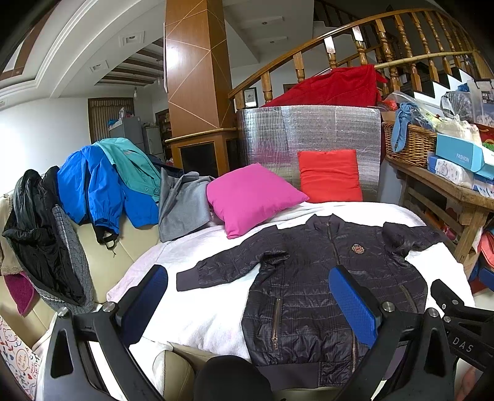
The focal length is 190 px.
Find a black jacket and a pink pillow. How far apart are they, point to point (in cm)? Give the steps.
Black jacket: at (301, 341), depth ~ 31.0 cm
Pink pillow: at (246, 196), depth ~ 81.2 cm
Offset in the image plane ~ 34.8 cm
Depth offset = 81.2 - 31.0 = 50.2 cm
Straight-line distance = sqrt(offset in the image plane**2 + depth offset**2) = sqrt(34.8**2 + 50.2**2) = 61.1 cm
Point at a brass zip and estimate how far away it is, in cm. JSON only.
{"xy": [278, 299], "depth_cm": 42.2}
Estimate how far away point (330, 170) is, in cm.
107.3
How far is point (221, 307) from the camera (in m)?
0.440
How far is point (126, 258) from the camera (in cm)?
59.9
